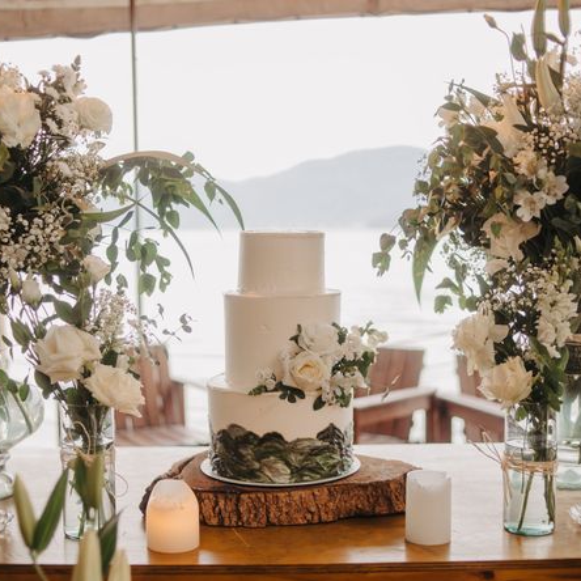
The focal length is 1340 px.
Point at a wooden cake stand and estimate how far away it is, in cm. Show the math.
Location: (295, 501)
Edges: (140, 504), (404, 493)
Size in the image = sqrt((404 - 140)^2 + (504 - 493)^2) = 264 px
True size ≈ 40.4 cm
Depth = focal length * true size / size in the image = 1340 * 40.4 / 264 = 205.1 cm
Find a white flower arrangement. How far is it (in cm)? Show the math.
Location: (323, 364)
Edges: (249, 393), (386, 339)
Size in the image = sqrt((386 - 249)^2 + (393 - 339)^2) = 147 px
True size ≈ 22.5 cm
Depth = focal length * true size / size in the image = 1340 * 22.5 / 147 = 205.1 cm
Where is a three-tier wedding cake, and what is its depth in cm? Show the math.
Location: (261, 350)
Edges: (274, 483), (276, 232)
Size in the image = sqrt((276 - 274)^2 + (483 - 232)^2) = 251 px
True size ≈ 39.0 cm
Depth = focal length * true size / size in the image = 1340 * 39.0 / 251 = 208.2 cm
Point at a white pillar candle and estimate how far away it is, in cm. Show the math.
Location: (173, 518)
Edges: (170, 480), (173, 552)
Size in the image = sqrt((173 - 170)^2 + (552 - 480)^2) = 72 px
True size ≈ 10.4 cm
Depth = focal length * true size / size in the image = 1340 * 10.4 / 72 = 193.6 cm
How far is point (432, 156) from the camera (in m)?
2.156
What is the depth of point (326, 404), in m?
2.067
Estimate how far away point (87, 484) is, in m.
1.355
